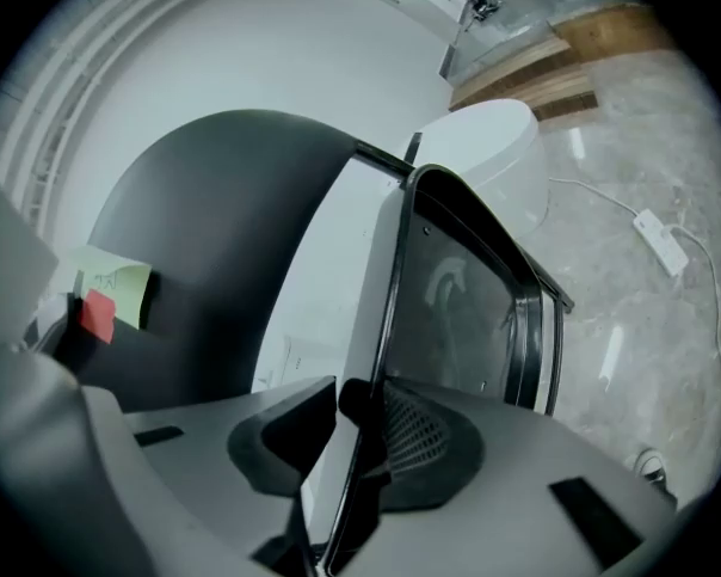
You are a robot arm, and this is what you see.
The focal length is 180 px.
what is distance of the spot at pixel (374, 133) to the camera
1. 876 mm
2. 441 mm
1.
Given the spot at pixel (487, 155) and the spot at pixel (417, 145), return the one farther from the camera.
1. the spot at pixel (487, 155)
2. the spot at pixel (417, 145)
2.
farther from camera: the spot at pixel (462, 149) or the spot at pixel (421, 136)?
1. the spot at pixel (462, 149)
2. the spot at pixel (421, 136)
2.
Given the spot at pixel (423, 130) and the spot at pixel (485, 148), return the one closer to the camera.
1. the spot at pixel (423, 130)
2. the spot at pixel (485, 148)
2.
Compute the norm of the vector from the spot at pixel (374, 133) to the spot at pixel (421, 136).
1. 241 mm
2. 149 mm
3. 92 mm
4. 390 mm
4.
